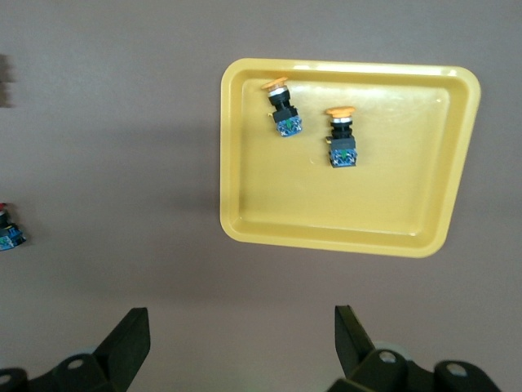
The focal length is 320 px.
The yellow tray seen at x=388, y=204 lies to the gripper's right.
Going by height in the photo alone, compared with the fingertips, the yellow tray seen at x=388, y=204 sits higher.
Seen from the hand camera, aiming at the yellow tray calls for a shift up.
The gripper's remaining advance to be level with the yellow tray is 310 mm.
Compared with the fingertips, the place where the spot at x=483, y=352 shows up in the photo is lower.
